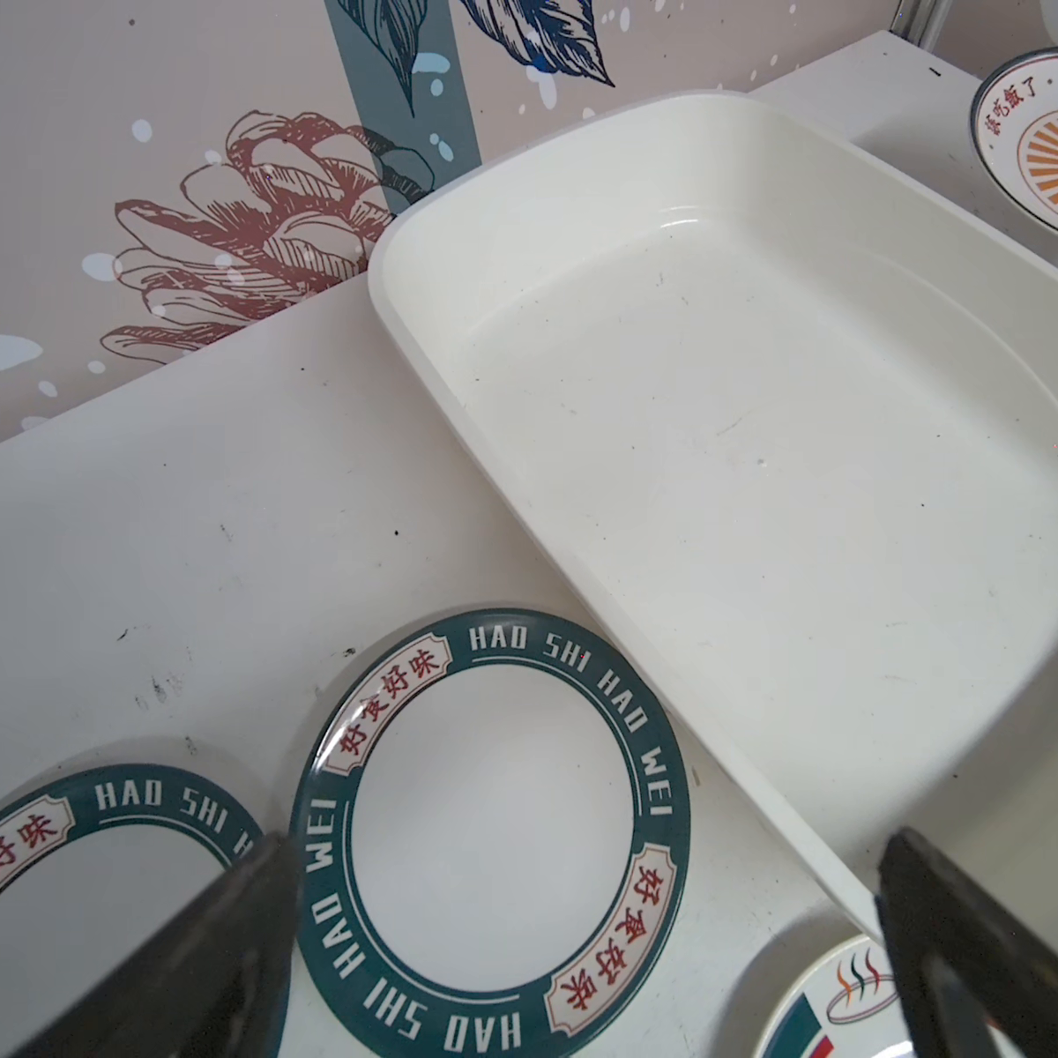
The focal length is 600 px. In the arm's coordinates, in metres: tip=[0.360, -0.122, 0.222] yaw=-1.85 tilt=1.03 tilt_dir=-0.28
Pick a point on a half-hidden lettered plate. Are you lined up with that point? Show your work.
Half-hidden lettered plate: pixel (65, 879)
Going straight down, the gripper lands at: (586, 901)
Gap right in the picture ≈ -0.233 m
Gap up in the picture ≈ 0.010 m
Picture right, in the arm's axes = (cos(yaw), sin(yaw)) = (cos(-1.85), sin(-1.85)) = (-0.276, -0.961)
Picture up, in the arm's axes = (-sin(yaw), cos(yaw)) = (0.961, -0.276)
Move = gap right × picture right + gap up × picture up = -0.233 × (-0.276, -0.961) + 0.010 × (0.961, -0.276) = (0.074, 0.221) m
Goal = tip + move = (0.360, -0.122) + (0.074, 0.221) = (0.434, 0.099) m
Distance to move = √(0.074² + 0.221²) = 0.233 m
Lined up (within 0.02 m)? 0.233 ≥ 0.02, so no
